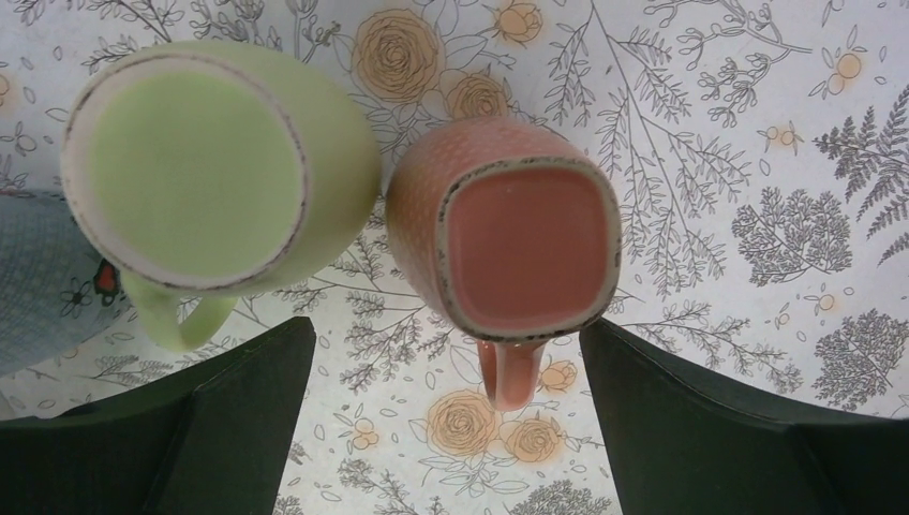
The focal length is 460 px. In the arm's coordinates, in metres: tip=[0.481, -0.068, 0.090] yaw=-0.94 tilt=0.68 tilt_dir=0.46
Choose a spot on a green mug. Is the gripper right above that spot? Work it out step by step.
Green mug: at (222, 161)
Going straight down, the gripper lands at: (430, 268)
Error right in the picture: about -0.056 m
Error up in the picture: about 0.050 m
Picture right, in the arm's axes = (cos(yaw), sin(yaw)) = (cos(-0.94), sin(-0.94)) = (0.590, -0.808)
Picture up, in the arm's axes = (-sin(yaw), cos(yaw)) = (0.808, 0.590)
Move = error right * picture right + error up * picture up = -0.056 * (0.590, -0.808) + 0.050 * (0.808, 0.590) = (0.007, 0.075) m
Target = tip + move = (0.481, -0.068) + (0.007, 0.075) = (0.488, 0.007) m
Distance to move = sqrt(0.007^2 + 0.075^2) = 0.075 m
Lined up (within 0.02 m)? 0.075 >= 0.02, so no
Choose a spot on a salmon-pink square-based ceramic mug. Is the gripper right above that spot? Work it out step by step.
Salmon-pink square-based ceramic mug: at (503, 206)
Going straight down, the gripper lands at: (430, 268)
Error right in the picture: about 0.010 m
Error up in the picture: about 0.039 m
Picture right, in the arm's axes = (cos(yaw), sin(yaw)) = (cos(-0.94), sin(-0.94)) = (0.590, -0.808)
Picture up, in the arm's axes = (-sin(yaw), cos(yaw)) = (0.808, 0.590)
Move = error right * picture right + error up * picture up = 0.010 * (0.590, -0.808) + 0.039 * (0.808, 0.590) = (0.037, 0.015) m
Target = tip + move = (0.481, -0.068) + (0.037, 0.015) = (0.518, -0.053) m
Distance to move = sqrt(0.037^2 + 0.015^2) = 0.040 m
Lined up (within 0.02 m)? 0.040 >= 0.02, so no
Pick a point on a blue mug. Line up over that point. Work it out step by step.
Blue mug: at (64, 300)
Going straight down, the gripper lands at: (430, 268)
Error right in the picture: about -0.139 m
Error up in the picture: about 0.000 m
Picture right, in the arm's axes = (cos(yaw), sin(yaw)) = (cos(-0.94), sin(-0.94)) = (0.590, -0.808)
Picture up, in the arm's axes = (-sin(yaw), cos(yaw)) = (0.808, 0.590)
Move = error right * picture right + error up * picture up = -0.139 * (0.590, -0.808) + 0.000 * (0.808, 0.590) = (-0.082, 0.112) m
Target = tip + move = (0.481, -0.068) + (-0.082, 0.112) = (0.399, 0.044) m
Distance to move = sqrt((-0.082)^2 + 0.112^2) = 0.139 m
Lined up already (within 0.02 m)? 0.139 >= 0.02, so no
